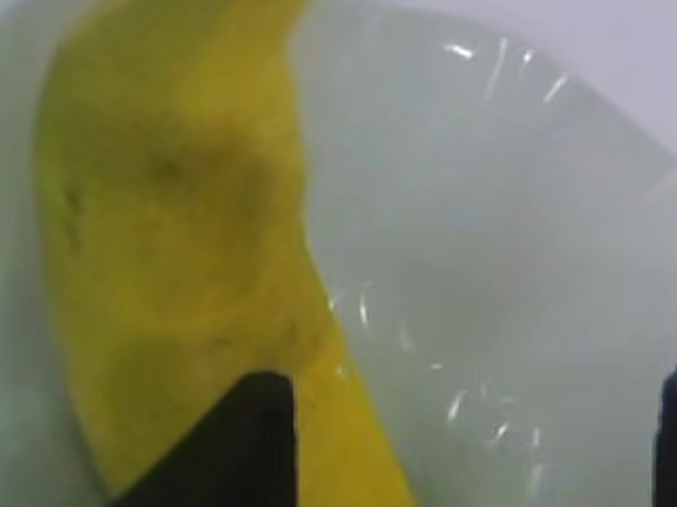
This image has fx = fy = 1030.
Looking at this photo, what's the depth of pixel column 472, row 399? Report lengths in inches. Approximately 8.1 in.
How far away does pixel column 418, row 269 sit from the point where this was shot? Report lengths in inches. Approximately 7.9 in.
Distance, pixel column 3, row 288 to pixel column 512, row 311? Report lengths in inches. Approximately 3.8 in.
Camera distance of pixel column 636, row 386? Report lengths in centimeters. Approximately 21.2 cm.
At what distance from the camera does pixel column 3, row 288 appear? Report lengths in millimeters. Approximately 162 mm.
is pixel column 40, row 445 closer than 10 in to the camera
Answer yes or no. Yes.
